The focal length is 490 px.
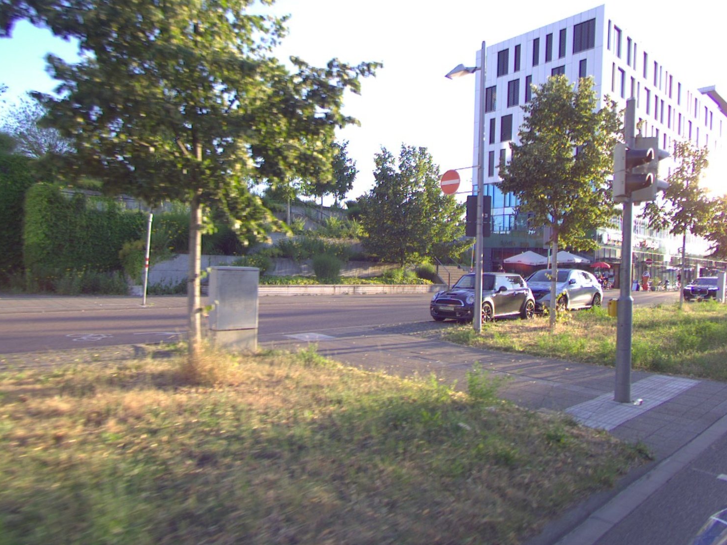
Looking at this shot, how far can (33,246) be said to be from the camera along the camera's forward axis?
18212 millimetres

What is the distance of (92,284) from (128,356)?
46.5ft

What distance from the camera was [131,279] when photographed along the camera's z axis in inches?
780

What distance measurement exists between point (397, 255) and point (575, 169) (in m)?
15.2

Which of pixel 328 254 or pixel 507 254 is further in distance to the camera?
pixel 507 254

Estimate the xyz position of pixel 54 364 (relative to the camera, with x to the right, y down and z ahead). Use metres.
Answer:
(-3.96, 1.14, 6.04)

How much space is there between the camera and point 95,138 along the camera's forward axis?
4579 millimetres

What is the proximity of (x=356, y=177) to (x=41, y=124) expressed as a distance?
41.9 metres

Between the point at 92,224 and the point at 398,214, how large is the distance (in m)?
14.6

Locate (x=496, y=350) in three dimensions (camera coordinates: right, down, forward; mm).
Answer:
(2551, 1438, 9631)

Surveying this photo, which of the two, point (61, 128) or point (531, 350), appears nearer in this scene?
point (61, 128)

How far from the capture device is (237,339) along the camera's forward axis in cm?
787

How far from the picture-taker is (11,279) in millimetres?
18527

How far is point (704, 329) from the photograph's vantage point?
11.9m

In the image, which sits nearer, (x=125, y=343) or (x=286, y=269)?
(x=125, y=343)

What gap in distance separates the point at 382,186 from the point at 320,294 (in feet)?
28.9

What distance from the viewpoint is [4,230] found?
19885 mm

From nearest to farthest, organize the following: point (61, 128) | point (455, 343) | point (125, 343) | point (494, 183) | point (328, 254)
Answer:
1. point (61, 128)
2. point (125, 343)
3. point (455, 343)
4. point (494, 183)
5. point (328, 254)

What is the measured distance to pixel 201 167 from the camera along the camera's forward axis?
558 centimetres

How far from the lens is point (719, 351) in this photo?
920 cm

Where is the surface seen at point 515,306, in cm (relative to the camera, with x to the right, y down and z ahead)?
(438, 94, 1448)

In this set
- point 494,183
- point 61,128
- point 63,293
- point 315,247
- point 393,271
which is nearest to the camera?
point 61,128

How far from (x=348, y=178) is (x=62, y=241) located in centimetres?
2339
